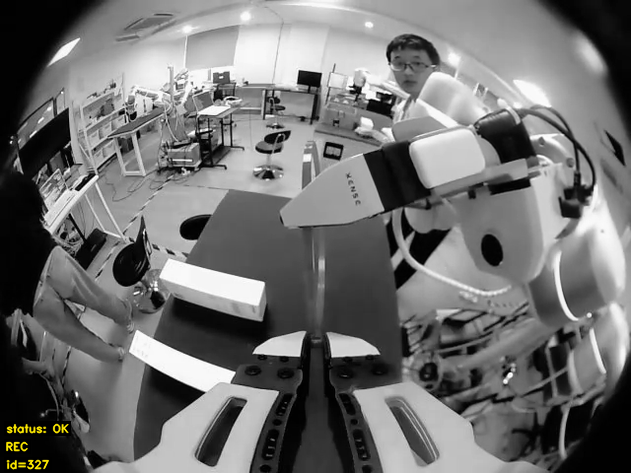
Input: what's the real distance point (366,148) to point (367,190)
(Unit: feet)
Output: about 5.7 ft
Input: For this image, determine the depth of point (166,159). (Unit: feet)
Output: about 6.8 ft
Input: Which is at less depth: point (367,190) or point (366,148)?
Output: point (367,190)
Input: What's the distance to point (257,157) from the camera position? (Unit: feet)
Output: about 8.7 ft
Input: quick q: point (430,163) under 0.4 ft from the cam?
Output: yep
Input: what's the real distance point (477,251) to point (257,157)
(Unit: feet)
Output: about 9.8 ft
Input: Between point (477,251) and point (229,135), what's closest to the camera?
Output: point (477,251)
